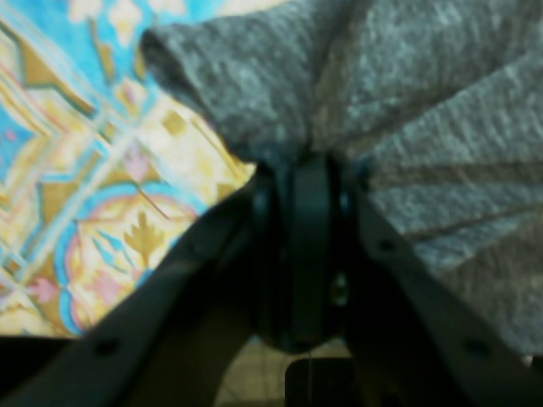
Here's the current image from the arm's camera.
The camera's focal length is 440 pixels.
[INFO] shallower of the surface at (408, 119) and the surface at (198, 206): surface at (408, 119)
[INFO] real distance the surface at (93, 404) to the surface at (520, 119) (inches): 5
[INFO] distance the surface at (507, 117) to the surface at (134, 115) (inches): 5
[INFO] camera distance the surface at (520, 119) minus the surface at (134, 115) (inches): -2
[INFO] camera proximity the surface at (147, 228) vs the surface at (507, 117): surface at (507, 117)
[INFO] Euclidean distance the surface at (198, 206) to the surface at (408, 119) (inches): 4
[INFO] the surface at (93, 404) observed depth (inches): 2
